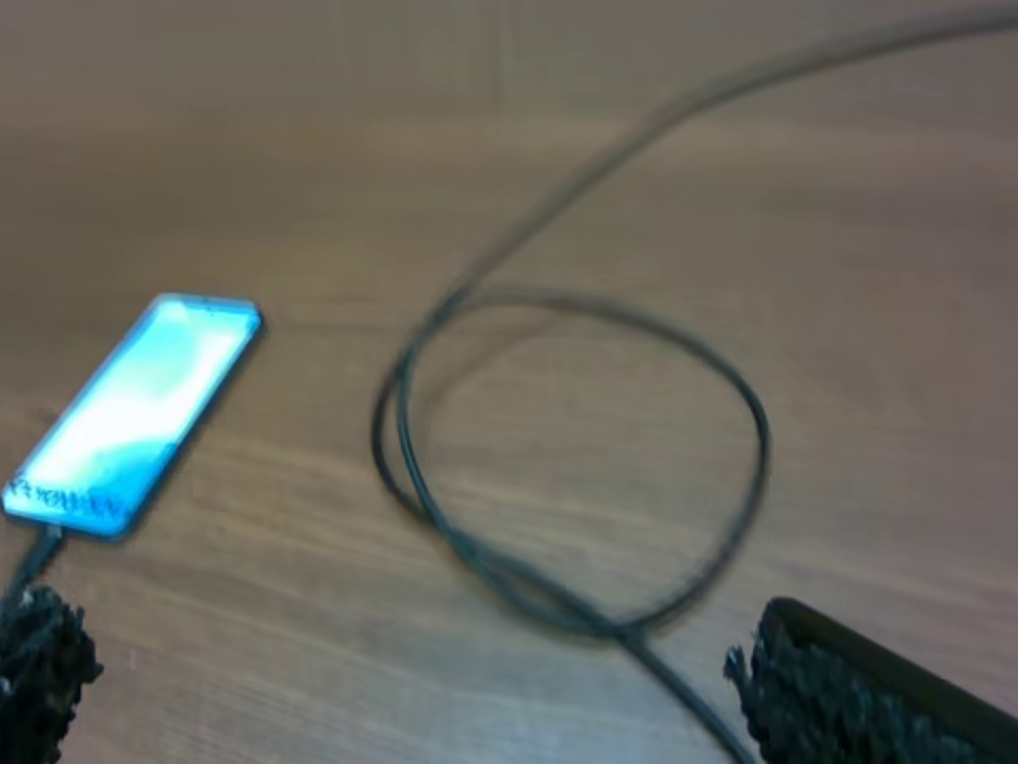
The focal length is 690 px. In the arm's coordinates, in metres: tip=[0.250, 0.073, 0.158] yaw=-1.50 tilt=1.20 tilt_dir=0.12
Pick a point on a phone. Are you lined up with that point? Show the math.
Phone: pixel (79, 489)
Spot straight below the gripper: below the image
Error right in the image ≈ -0.186 m
Error up in the image ≈ 0.149 m
Image right, in the arm's axes = (cos(yaw), sin(yaw)) = (cos(-1.50), sin(-1.50)) = (0.071, -0.997)
Image up, in the arm's axes = (-sin(yaw), cos(yaw)) = (0.997, 0.071)
Move = error right × image right + error up × image up = -0.186 × (0.071, -0.997) + 0.149 × (0.997, 0.071) = (0.135, 0.196) m
Target = tip + move = (0.250, 0.073) + (0.135, 0.196) = (0.385, 0.269) m
Length of the move = √(0.135² + 0.196²) = 0.238 m
Lined up (within 0.02 m)? 0.238 ≥ 0.02, so no
